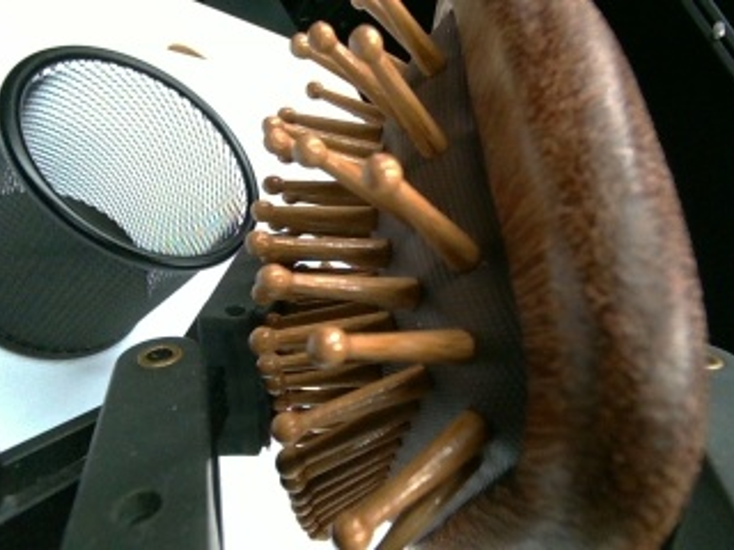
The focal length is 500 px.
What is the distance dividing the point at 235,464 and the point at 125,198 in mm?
141

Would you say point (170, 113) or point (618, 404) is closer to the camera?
point (618, 404)

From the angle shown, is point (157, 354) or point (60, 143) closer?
point (157, 354)

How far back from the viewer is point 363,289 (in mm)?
77

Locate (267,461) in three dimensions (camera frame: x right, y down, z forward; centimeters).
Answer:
(-5.3, 10.0, 26.6)

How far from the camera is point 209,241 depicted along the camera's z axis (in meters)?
0.200

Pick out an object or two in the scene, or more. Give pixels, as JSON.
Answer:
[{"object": "wooden bristle pins", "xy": [342, 285]}]

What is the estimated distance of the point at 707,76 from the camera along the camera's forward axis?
3.148 feet

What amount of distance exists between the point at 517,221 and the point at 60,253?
154 millimetres

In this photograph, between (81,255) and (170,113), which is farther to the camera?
(170,113)

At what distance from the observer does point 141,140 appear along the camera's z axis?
0.210 meters

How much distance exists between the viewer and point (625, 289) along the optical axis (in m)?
0.046

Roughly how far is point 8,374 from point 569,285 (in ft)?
0.740

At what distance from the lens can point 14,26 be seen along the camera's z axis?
273 millimetres

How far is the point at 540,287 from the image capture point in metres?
0.051

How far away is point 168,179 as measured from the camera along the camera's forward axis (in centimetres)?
21.9

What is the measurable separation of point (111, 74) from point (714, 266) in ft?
3.642

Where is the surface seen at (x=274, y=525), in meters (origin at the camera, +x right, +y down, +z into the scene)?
(-0.047, 0.128, 0.253)
